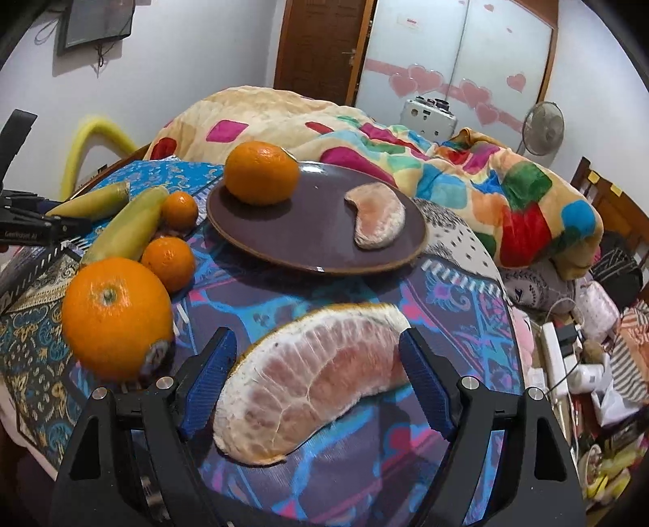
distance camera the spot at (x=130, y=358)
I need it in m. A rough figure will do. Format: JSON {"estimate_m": 0.08}
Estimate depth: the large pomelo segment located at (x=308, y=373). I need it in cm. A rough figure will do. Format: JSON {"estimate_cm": 10}
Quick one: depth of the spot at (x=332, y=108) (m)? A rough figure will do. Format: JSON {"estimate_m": 0.78}
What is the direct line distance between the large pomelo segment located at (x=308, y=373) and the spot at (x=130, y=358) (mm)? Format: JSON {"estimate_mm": 77}
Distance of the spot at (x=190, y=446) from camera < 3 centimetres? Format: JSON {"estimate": false}
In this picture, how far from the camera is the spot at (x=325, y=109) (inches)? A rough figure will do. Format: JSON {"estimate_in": 31}
